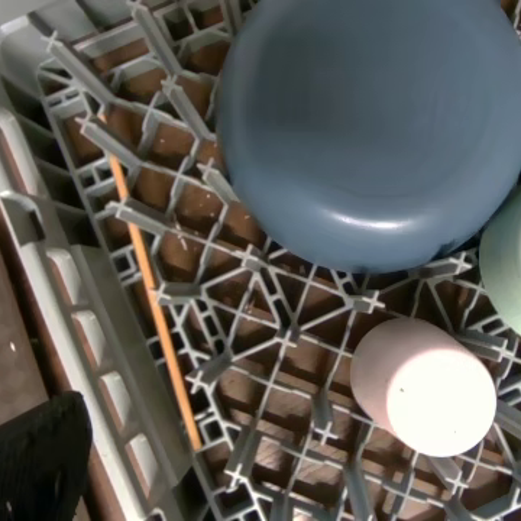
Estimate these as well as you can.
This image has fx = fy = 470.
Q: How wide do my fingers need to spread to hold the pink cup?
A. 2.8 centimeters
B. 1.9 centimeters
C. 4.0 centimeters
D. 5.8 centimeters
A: D
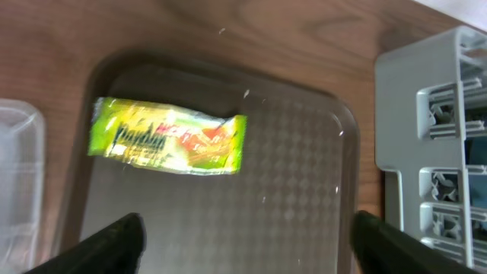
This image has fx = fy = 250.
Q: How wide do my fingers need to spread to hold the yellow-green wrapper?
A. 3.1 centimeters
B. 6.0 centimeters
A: B
